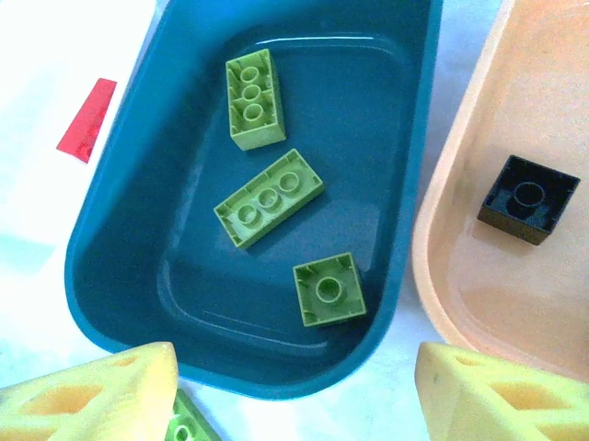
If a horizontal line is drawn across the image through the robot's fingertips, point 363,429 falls below it.
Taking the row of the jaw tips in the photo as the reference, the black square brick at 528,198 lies above it.
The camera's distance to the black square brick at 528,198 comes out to 6.9 in.
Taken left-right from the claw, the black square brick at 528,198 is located 4.5 in right.
